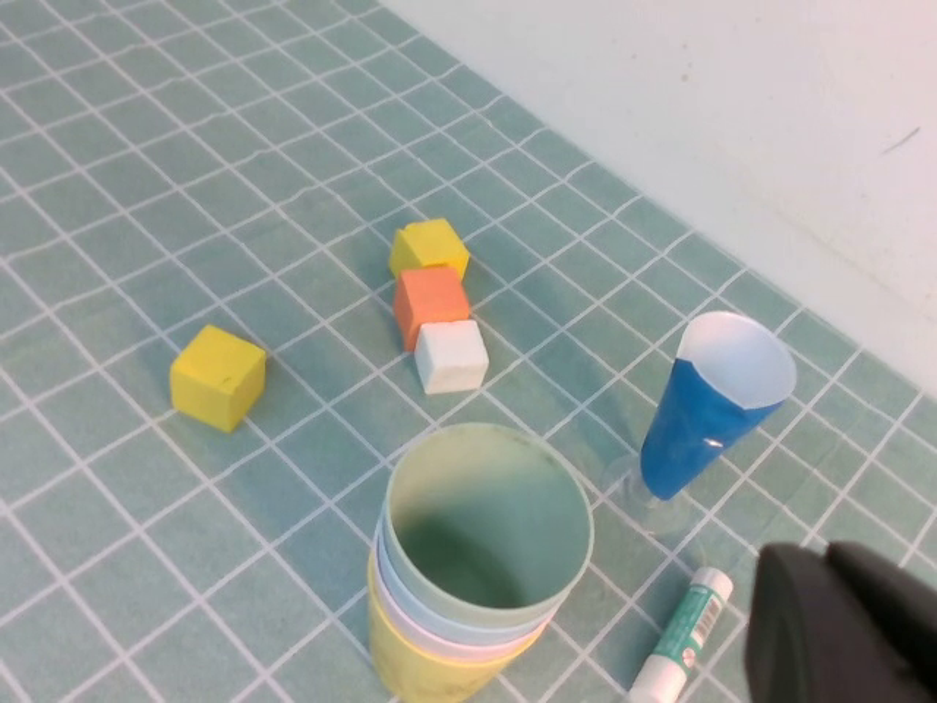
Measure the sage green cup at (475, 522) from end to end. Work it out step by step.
Actual size ≈ 7.7 cm
Opposite edges: (388, 493), (588, 560)
Size in pixels = √((588 − 388)² + (560 − 493)²) = 211 px
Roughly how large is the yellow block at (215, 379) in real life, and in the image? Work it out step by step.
Actual size ≈ 4.8 cm
Opposite edges: (198, 418), (236, 337)
Size in pixels = √((236 − 198)² + (418 − 337)²) = 89 px
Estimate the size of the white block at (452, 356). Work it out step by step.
Actual size ≈ 4.2 cm
Opposite edges: (417, 360), (486, 353)
Size in pixels = √((486 − 417)² + (360 − 353)²) = 69 px
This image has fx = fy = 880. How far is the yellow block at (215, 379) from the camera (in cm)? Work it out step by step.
Depth = focal length × actual size / size in pixels = 880 × 4.8 / 89 = 47.5 cm
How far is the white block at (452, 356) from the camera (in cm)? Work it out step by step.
Depth = focal length × actual size / size in pixels = 880 × 4.2 / 69 = 53.6 cm
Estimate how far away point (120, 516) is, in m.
0.43
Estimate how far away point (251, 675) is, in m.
0.40
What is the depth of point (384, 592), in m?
0.33
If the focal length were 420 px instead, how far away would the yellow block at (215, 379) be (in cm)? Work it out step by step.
Depth = focal length × actual size / size in pixels = 420 × 4.8 / 89 = 22.7 cm
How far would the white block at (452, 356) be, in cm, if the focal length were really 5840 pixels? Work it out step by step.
Depth = focal length × actual size / size in pixels = 5840 × 4.2 / 69 = 355.5 cm
